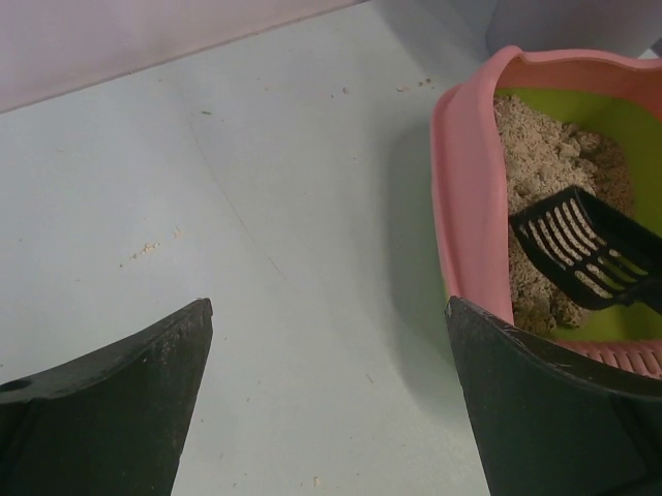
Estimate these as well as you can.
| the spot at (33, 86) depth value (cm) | 46.9 |
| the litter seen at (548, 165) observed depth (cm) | 45.7 |
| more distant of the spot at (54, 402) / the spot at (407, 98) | spot at (407, 98) |
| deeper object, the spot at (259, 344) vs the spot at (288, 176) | spot at (288, 176) |
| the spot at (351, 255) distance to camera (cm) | 44.4 |
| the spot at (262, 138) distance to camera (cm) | 48.9 |
